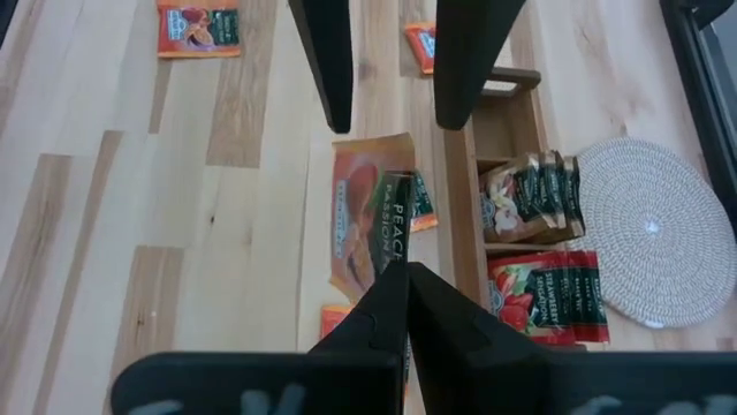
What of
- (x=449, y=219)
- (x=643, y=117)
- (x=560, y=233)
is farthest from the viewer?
(x=643, y=117)

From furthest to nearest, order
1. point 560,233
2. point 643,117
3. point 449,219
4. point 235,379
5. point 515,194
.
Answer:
point 643,117 > point 449,219 > point 515,194 > point 560,233 > point 235,379

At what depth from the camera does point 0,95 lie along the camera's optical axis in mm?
315

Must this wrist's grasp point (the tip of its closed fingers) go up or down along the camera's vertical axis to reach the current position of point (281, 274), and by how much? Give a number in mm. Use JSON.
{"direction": "down", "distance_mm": 35}

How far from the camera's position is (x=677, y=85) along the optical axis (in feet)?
1.47

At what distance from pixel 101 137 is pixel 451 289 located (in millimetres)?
350

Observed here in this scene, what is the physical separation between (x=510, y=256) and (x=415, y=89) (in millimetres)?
193

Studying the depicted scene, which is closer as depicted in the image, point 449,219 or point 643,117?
point 449,219

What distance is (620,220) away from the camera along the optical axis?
1.212 feet

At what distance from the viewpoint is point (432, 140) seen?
14.58 inches

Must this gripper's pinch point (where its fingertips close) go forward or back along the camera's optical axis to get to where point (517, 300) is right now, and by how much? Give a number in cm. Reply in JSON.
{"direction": "forward", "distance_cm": 17.7}

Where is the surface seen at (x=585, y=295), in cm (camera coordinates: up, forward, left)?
(-6.2, 27.1, -15.9)

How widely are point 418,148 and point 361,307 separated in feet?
1.00

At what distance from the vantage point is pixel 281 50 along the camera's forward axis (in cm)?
37.3

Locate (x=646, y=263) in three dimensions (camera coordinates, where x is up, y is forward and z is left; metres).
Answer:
(-0.052, 0.360, -0.271)

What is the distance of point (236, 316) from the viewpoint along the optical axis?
0.963 ft

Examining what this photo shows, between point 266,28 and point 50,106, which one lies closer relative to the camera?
point 50,106

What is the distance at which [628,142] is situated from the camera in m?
0.40

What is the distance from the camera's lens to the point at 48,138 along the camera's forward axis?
0.31 meters

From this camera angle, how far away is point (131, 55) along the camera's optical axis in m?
0.34

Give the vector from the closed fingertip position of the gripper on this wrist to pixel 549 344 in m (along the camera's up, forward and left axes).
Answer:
(-0.078, 0.157, -0.120)

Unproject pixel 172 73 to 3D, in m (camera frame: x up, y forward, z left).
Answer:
(0.128, 0.347, 0.185)

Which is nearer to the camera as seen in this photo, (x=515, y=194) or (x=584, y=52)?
(x=515, y=194)

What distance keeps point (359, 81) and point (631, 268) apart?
1.057 ft

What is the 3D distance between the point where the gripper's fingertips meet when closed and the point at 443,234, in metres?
0.24

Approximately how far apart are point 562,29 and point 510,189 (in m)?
0.27
